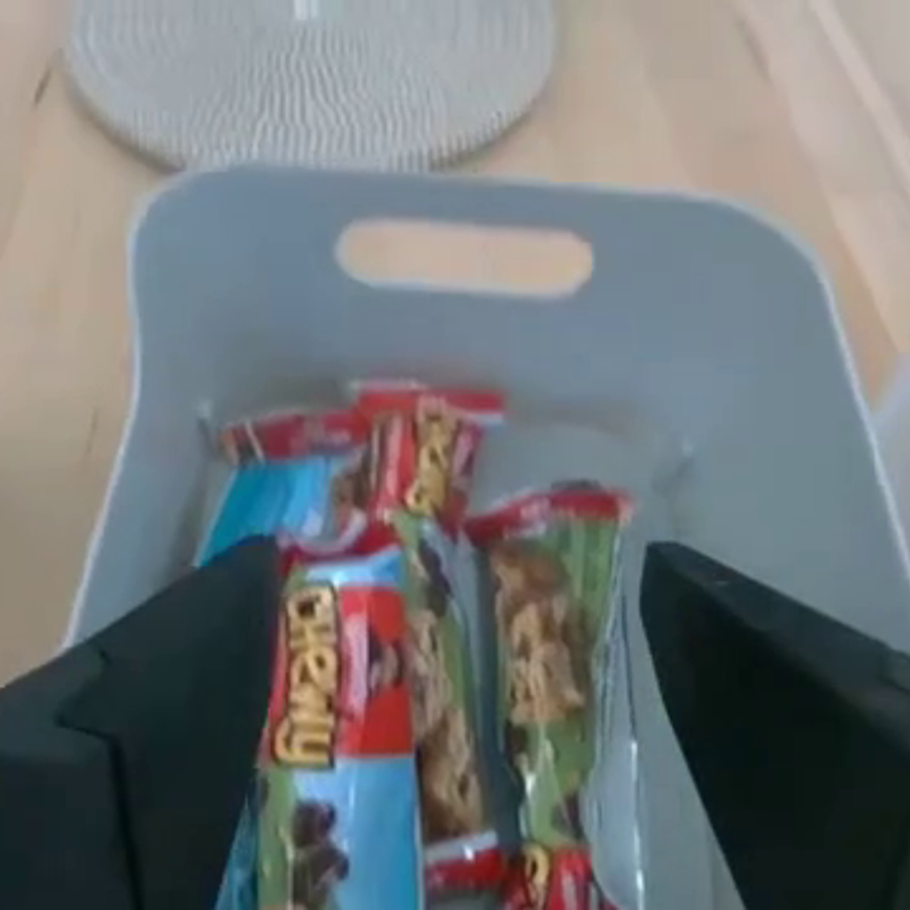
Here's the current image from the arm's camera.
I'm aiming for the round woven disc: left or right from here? Left, as far as I can tell.
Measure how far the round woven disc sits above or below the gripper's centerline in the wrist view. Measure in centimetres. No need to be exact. Move 8cm up.
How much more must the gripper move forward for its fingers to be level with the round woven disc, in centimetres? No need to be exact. 24cm ahead.
